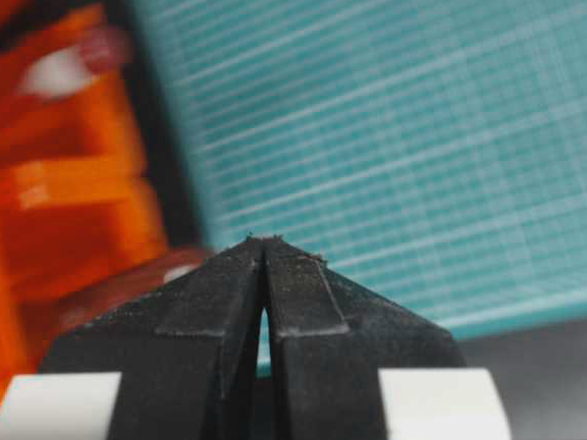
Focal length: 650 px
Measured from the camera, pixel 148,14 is 0.464 meters away.
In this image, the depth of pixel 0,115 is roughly 0.332 meters.
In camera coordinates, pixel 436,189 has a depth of 0.395 meters.
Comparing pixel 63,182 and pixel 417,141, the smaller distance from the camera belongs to pixel 63,182.
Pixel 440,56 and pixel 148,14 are 0.211 meters apart.
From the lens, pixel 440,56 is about 0.398 meters away.
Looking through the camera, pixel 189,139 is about 0.452 meters away.
